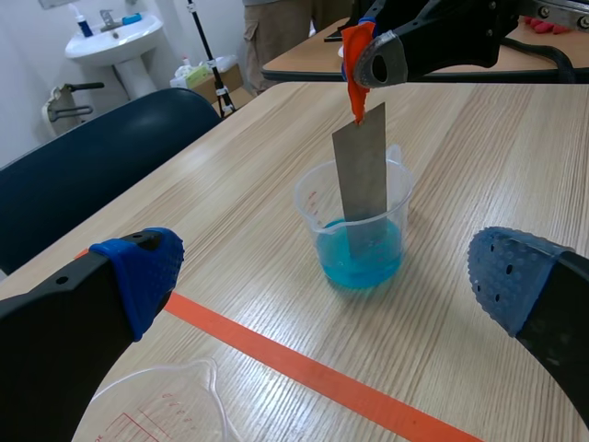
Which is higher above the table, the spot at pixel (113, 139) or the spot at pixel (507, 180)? spot at pixel (113, 139)
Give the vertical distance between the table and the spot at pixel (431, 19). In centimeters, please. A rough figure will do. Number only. 20
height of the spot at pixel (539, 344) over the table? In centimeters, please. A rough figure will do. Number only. 17
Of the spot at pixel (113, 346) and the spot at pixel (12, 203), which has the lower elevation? spot at pixel (12, 203)
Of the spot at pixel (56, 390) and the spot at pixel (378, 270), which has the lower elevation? spot at pixel (378, 270)
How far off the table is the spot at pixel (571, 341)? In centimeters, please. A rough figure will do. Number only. 17
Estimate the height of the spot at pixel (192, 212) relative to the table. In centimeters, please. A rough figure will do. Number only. 0
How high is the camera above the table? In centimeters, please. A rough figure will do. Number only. 25
